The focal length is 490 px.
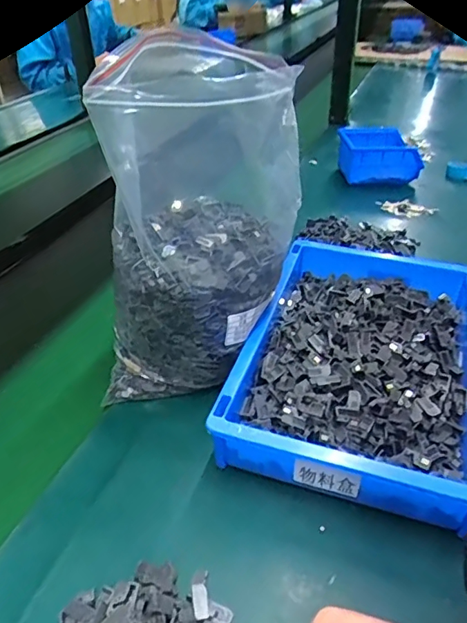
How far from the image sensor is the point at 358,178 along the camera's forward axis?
3.052 feet

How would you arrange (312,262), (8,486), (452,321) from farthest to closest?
(312,262) → (452,321) → (8,486)

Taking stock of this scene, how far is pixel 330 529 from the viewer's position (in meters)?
0.383

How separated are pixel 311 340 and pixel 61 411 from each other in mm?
252

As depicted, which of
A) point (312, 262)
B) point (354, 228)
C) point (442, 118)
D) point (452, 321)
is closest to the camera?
point (452, 321)

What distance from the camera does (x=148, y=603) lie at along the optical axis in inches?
12.86

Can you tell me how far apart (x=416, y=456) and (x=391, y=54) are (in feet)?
6.225

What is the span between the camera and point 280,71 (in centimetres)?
41.9

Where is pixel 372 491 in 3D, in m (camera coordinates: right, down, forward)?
(0.105, 0.136, 0.373)

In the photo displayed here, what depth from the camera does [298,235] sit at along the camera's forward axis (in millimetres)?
749

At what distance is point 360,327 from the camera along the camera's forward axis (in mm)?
495

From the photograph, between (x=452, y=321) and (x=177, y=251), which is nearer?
(x=177, y=251)

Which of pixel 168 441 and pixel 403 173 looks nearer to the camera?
pixel 168 441

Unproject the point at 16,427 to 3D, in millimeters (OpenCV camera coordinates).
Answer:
(-207, 111, 472)

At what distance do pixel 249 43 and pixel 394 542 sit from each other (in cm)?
267.0

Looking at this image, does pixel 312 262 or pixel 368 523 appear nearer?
pixel 368 523

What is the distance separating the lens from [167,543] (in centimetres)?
36.7

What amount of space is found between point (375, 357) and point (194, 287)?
0.190 meters

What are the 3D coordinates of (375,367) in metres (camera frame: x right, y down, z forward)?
(0.131, 0.051, 0.454)

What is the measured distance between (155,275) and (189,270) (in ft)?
0.095

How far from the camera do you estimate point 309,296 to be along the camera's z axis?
1.838 feet

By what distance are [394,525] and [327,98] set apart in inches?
41.16

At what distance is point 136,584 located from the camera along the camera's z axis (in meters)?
0.340
